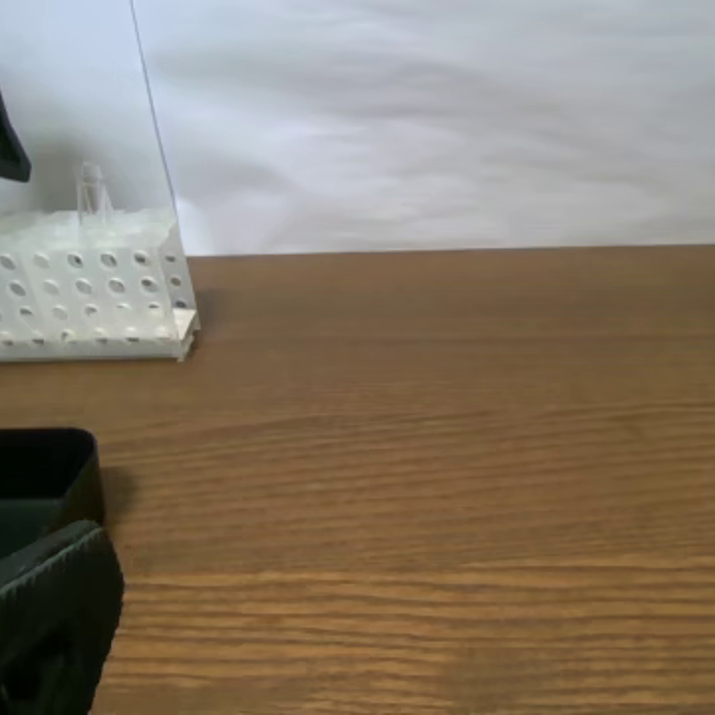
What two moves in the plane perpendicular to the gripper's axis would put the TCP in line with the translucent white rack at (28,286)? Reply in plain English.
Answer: You'd move 0.281 meters left and 0.090 meters down.
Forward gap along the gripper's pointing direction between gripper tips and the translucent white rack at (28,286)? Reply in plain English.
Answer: 0.336 meters from the fingertips.
